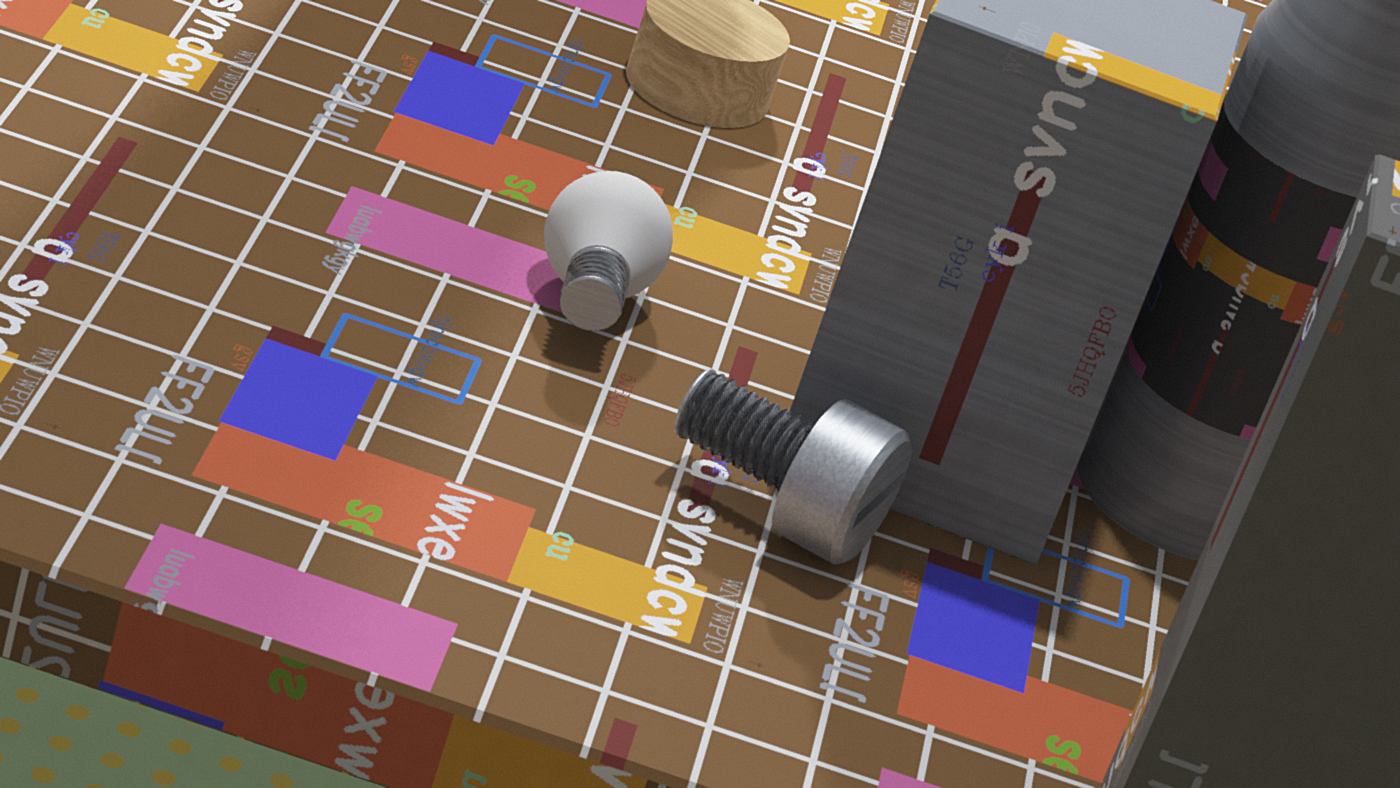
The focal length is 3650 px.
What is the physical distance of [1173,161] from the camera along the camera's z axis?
2.890ft

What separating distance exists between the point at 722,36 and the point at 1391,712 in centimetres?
37.0

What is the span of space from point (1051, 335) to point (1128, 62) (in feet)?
0.24

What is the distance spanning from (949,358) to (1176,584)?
0.09 metres

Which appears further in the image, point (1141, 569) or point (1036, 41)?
point (1141, 569)

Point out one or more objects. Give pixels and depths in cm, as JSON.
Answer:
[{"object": "bolt", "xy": [803, 462], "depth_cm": 89.9}, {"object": "box", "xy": [1016, 243], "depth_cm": 90.1}]

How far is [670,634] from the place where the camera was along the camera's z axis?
0.88 m

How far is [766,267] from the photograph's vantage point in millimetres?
1034

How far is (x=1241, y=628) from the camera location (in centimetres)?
79.9

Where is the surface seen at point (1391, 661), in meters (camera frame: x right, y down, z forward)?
(0.151, 0.058, 0.796)

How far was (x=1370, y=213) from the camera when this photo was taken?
29.79 inches

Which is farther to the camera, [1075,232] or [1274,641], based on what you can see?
[1075,232]

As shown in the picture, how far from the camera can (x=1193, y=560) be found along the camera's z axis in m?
0.97

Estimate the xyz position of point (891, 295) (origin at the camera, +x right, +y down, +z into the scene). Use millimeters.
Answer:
(48, -25, 916)

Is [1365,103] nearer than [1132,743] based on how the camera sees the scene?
No

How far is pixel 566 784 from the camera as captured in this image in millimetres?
834

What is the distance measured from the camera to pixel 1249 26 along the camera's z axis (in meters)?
1.27

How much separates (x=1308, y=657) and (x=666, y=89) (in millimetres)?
357
